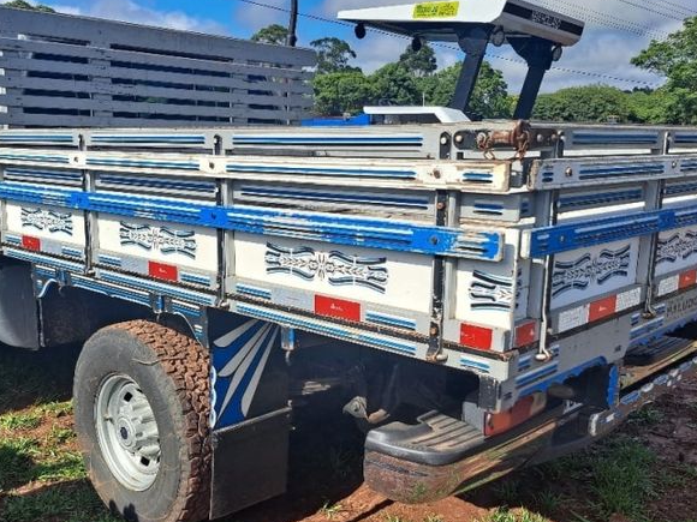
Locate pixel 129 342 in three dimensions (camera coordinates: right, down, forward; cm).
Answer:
(-94, 35, 335)

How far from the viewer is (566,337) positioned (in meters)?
2.65

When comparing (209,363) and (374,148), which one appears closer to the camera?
(374,148)

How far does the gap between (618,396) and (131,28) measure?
3.72m

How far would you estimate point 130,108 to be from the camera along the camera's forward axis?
5.14m

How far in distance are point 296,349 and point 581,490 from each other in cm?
180

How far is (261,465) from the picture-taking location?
329 centimetres

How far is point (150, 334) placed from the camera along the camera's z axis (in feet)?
10.9

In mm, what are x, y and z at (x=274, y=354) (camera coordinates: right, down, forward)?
(-297, 376, 3186)

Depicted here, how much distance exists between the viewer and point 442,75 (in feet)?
156

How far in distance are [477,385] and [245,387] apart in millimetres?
941

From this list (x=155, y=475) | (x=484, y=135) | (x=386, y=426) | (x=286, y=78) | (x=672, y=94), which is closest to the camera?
(x=484, y=135)

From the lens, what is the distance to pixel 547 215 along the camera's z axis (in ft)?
7.86

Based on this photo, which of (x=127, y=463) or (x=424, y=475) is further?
(x=127, y=463)

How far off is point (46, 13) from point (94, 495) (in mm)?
2810

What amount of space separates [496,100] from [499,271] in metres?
40.7

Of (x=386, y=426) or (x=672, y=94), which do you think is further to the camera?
(x=672, y=94)

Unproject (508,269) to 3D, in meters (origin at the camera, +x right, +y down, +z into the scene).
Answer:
(0.46, 0.02, 2.29)

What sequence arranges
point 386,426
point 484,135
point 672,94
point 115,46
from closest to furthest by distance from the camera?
1. point 484,135
2. point 386,426
3. point 115,46
4. point 672,94

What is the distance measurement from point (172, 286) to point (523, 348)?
4.94 ft

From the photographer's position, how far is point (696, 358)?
12.4 feet

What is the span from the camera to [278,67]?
6045 millimetres

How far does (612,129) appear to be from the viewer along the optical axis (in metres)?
2.83
